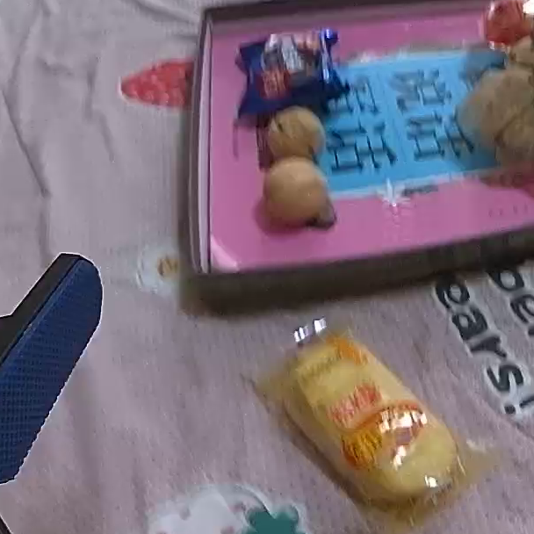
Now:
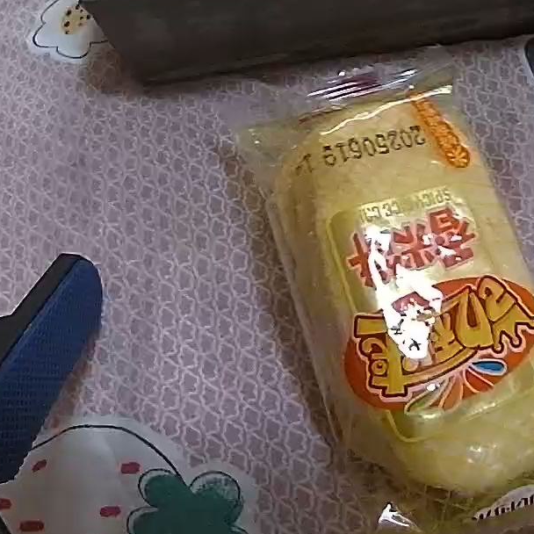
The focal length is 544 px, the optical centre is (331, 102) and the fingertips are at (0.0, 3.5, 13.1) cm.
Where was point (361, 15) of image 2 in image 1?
[342, 278]
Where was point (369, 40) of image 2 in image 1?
[348, 287]
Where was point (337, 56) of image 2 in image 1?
[330, 297]
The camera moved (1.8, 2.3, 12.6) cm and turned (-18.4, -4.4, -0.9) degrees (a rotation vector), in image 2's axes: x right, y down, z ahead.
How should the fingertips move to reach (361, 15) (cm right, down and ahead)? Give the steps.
In image 1: (342, 278)
Lens distortion: too large to triangulate
Depth ≈ 13.6 cm
Right of the camera = (x − centre x) × depth / focal length = (361 − 331) × 13.6 / 544 = 0.8 cm
Down from the camera = (y − centre y) × depth / focal length = (15 − 102) × 13.6 / 544 = -2.2 cm
From the fingertips = (right, down, depth) − fingertips = (0.8, -2.2, 13.6) − (0.0, 3.5, 13.1) = (0.8, -5.7, 0.5) cm
Would the fingertips close on that exact spot? no
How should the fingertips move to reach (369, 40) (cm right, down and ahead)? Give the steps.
In image 1: (348, 287)
Lens distortion: too large to triangulate
Depth ≈ 14.4 cm
Right of the camera = (x − centre x) × depth / focal length = (369 − 331) × 14.4 / 544 = 1.0 cm
Down from the camera = (y − centre y) × depth / focal length = (40 − 102) × 14.4 / 544 = -1.6 cm
From the fingertips = (right, down, depth) − fingertips = (1.0, -1.6, 14.4) − (0.0, 3.5, 13.1) = (1.0, -5.1, 1.3) cm
Would the fingertips close on that exact spot? no
